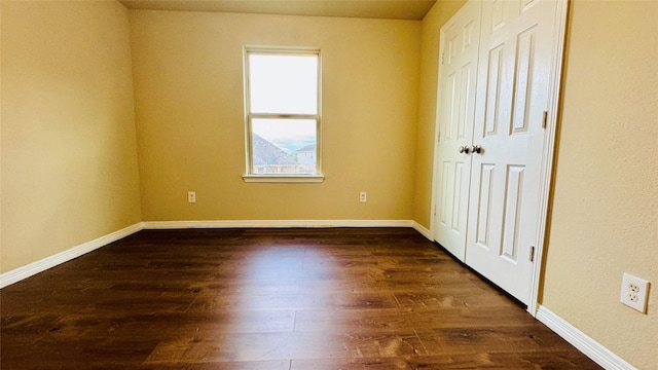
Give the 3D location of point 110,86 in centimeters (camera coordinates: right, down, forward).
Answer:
(-207, -93, 241)

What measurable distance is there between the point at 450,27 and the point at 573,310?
218cm

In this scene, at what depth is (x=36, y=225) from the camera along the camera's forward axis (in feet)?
5.88

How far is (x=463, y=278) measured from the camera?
69.9 inches

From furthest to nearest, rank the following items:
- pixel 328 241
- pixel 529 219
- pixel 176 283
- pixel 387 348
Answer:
1. pixel 328 241
2. pixel 176 283
3. pixel 529 219
4. pixel 387 348

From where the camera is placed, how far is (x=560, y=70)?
120cm

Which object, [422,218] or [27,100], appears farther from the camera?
[422,218]

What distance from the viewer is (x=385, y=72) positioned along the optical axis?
2.83m

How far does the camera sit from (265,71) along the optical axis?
9.25 feet

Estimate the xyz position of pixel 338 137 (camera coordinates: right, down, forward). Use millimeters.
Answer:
(110, -541, 2887)

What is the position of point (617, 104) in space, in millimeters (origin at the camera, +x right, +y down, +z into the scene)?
(1112, -311, 984)

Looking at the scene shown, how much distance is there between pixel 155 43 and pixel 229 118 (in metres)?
1.04

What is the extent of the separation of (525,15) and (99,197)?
3.45 metres

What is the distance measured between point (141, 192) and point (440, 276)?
3.09 m

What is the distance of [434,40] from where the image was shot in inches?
98.7

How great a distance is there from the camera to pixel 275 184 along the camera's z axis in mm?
2910

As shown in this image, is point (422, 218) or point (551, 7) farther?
point (422, 218)

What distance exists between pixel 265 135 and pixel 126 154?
4.63 ft

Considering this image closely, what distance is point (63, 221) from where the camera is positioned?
1.99m

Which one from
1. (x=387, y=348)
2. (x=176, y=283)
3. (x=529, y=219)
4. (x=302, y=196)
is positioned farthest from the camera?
(x=302, y=196)

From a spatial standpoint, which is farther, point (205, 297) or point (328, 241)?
point (328, 241)

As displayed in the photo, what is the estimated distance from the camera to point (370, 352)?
42.4 inches

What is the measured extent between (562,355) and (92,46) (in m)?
3.76
